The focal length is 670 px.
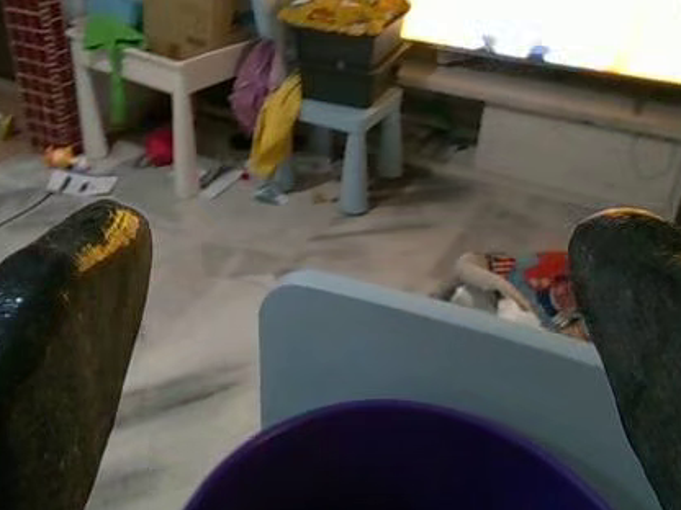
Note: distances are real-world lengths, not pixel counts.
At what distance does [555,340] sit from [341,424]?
0.541 ft

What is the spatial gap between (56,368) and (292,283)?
18.68 inches

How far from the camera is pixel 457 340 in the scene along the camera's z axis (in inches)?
19.88

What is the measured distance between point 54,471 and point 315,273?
482 millimetres

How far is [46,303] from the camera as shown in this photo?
0.068 meters

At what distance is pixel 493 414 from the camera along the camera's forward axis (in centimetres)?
51.7

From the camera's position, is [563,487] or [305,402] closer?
[563,487]

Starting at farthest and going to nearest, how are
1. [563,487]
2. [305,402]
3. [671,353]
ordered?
1. [305,402]
2. [563,487]
3. [671,353]

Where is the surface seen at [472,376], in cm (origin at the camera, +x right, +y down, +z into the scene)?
(9.7, 9.0, 51.2)

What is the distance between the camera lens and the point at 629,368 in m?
0.088

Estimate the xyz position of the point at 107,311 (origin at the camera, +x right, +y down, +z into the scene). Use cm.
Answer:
(-2.8, 0.7, 7.9)

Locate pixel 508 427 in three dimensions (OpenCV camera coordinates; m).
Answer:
(0.115, 0.118, 0.480)

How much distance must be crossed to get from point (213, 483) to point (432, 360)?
0.187 m

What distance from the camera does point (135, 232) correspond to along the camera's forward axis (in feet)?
0.315

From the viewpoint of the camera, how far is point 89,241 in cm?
8.2

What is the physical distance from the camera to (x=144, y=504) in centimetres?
110.7

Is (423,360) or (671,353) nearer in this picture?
(671,353)

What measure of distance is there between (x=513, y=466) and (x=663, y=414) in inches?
16.90

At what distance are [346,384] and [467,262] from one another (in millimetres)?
859

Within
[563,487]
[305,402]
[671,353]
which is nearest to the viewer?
[671,353]

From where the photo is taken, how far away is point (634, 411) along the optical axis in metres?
0.089

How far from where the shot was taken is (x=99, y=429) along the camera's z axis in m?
0.080
